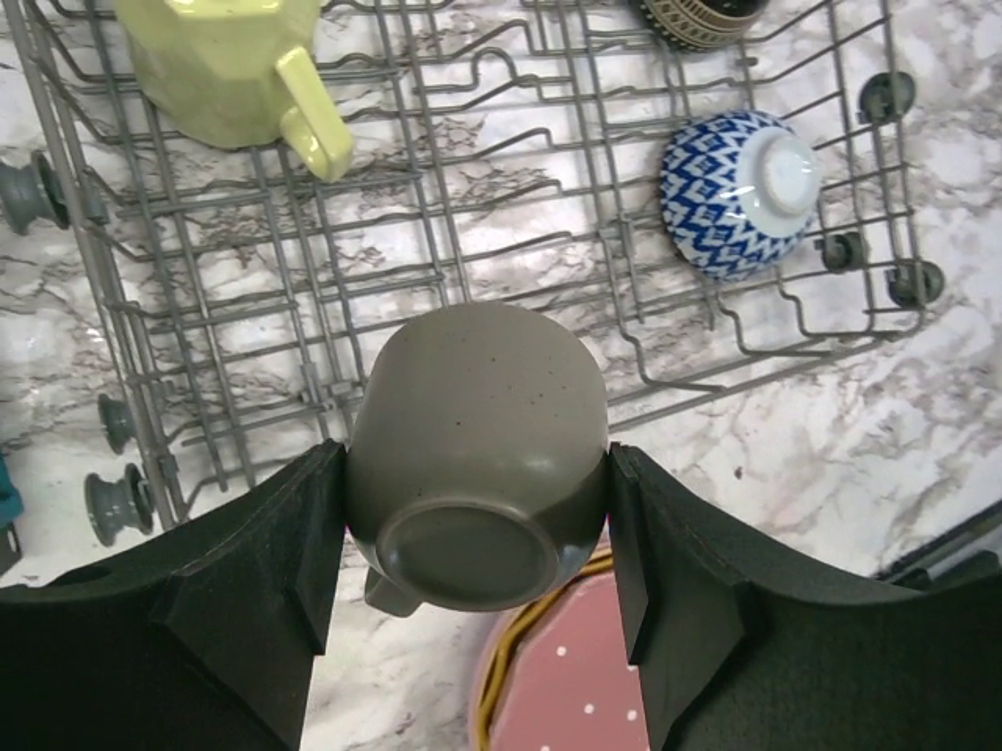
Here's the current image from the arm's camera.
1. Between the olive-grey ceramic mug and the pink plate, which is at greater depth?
the pink plate
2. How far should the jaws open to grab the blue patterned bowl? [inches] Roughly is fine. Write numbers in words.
four inches
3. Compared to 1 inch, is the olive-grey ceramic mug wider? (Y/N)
Y
